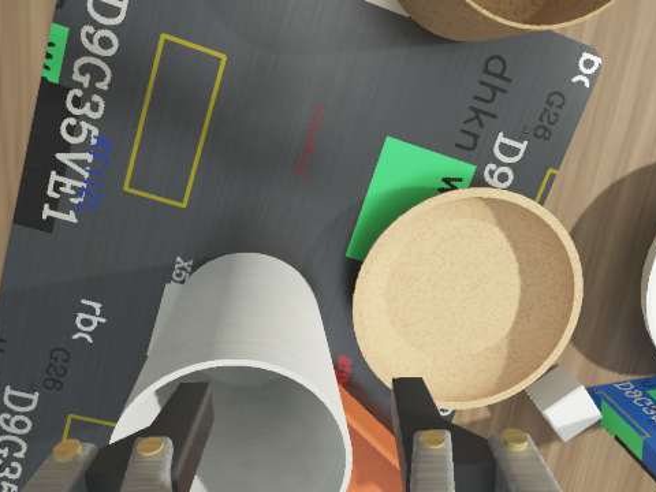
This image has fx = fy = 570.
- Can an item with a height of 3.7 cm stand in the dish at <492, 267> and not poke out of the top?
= No
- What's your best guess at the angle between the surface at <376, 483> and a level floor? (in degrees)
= 0
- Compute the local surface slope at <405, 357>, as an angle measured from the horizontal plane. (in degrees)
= 39
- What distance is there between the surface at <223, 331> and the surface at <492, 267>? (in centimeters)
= 16.9
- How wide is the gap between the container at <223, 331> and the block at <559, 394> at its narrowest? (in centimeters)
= 13.1
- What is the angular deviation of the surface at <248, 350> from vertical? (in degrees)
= 0
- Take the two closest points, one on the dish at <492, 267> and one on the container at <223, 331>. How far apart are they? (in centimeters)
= 1.6
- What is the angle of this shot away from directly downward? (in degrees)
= 17
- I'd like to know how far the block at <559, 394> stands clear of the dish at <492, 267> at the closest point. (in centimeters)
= 2.0
